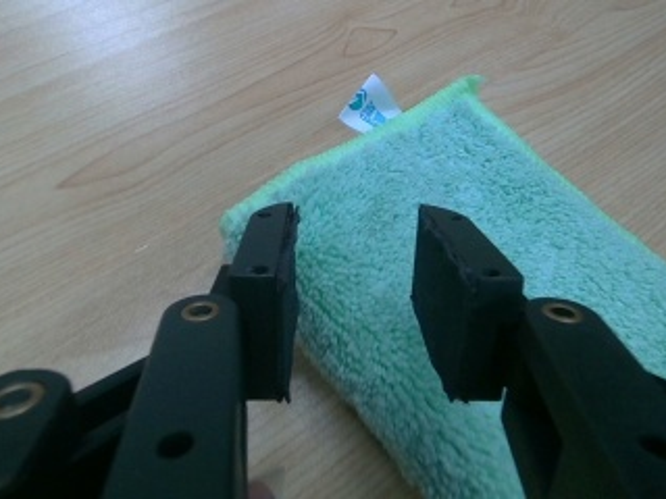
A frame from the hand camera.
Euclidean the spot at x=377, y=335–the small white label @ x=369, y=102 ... 104 millimeters
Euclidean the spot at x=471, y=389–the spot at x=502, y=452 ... 35 millimeters
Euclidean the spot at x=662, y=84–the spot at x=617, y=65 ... 23 millimeters
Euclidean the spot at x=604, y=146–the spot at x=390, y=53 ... 100 millimeters
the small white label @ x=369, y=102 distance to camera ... 184 millimeters
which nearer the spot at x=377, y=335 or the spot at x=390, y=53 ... the spot at x=377, y=335
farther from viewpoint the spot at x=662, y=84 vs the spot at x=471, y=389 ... the spot at x=662, y=84
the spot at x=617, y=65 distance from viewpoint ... 216 millimeters
